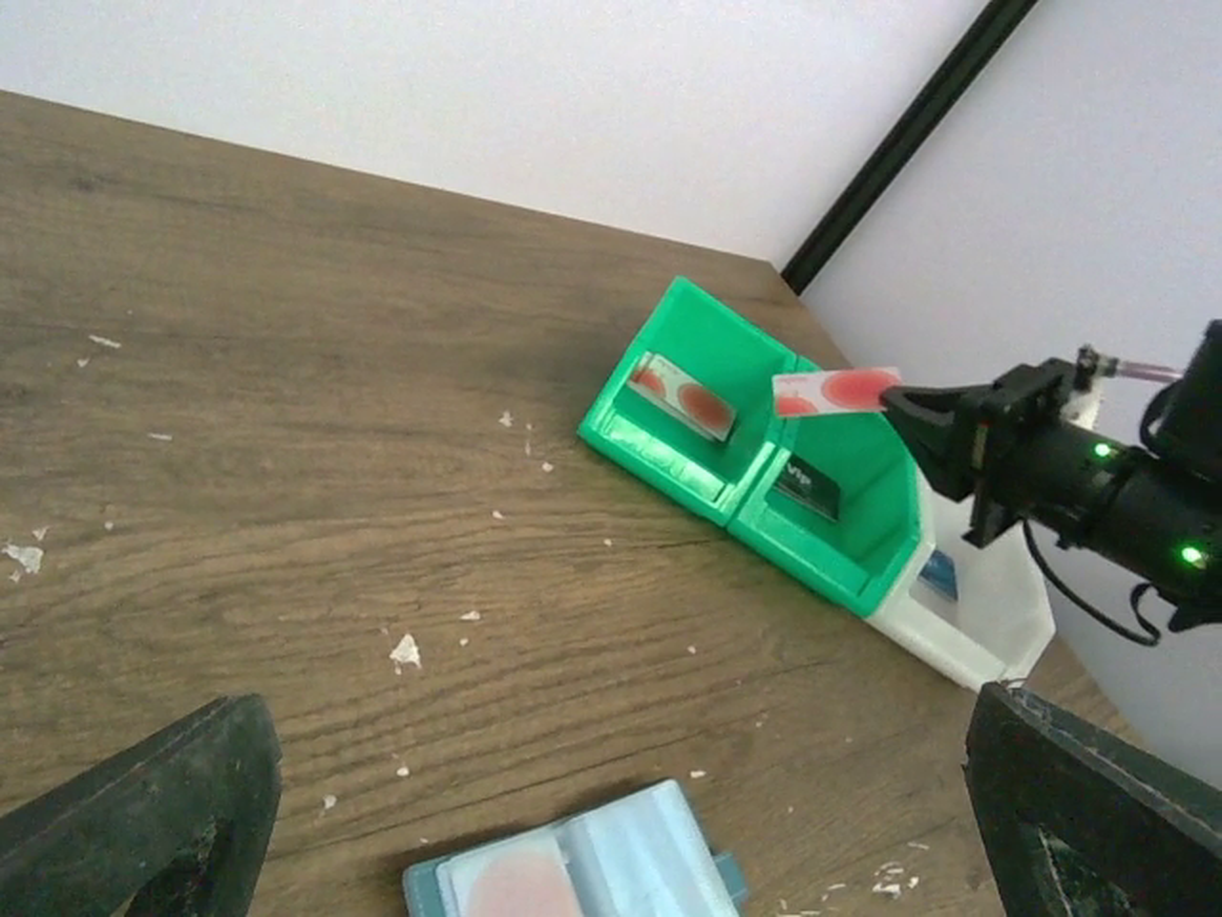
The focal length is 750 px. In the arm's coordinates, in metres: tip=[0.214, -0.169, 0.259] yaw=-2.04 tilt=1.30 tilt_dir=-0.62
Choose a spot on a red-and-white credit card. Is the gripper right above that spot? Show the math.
Red-and-white credit card: at (837, 390)
Where the gripper would land: below the image
Gap right in the image ≈ 0.230 m
Gap up in the image ≈ 0.354 m
Image right, in the arm's axes = (cos(yaw), sin(yaw)) = (cos(-2.04), sin(-2.04)) = (-0.452, -0.892)
Image up, in the arm's axes = (-sin(yaw), cos(yaw)) = (0.892, -0.452)
Move = gap right × image right + gap up × image up = 0.230 × (-0.452, -0.892) + 0.354 × (0.892, -0.452) = (0.212, -0.365) m
Goal = tip + move = (0.214, -0.169) + (0.212, -0.365) = (0.426, -0.534) m
Length of the move = √(0.212² + (-0.365)²) = 0.422 m
Lined up (within 0.02 m)? 0.422 ≥ 0.02, so no
